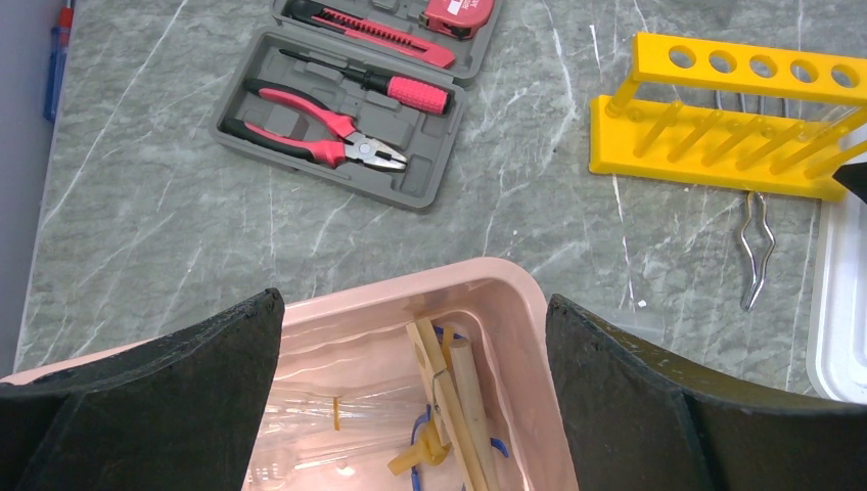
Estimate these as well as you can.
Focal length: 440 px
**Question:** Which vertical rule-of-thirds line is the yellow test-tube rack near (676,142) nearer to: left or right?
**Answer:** right

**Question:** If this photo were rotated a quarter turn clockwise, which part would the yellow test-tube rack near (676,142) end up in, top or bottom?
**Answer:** bottom

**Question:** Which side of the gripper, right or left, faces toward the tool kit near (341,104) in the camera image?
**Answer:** left

